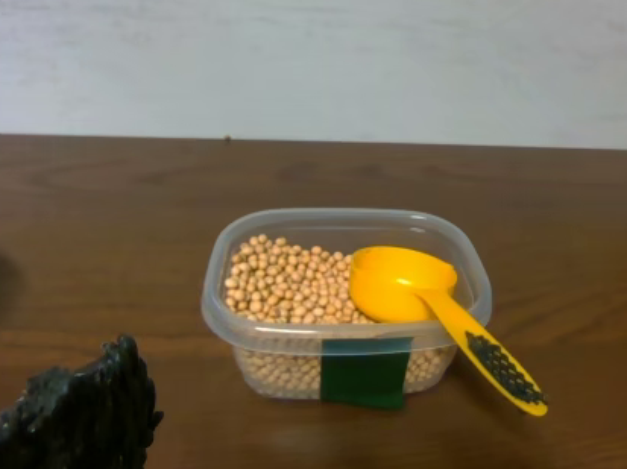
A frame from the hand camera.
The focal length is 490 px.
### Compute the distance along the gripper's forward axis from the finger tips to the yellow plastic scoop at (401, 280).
174 millimetres.

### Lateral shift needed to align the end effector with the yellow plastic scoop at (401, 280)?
Approximately 8 millimetres right.

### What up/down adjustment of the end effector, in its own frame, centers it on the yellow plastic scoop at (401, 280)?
Move 83 millimetres down.

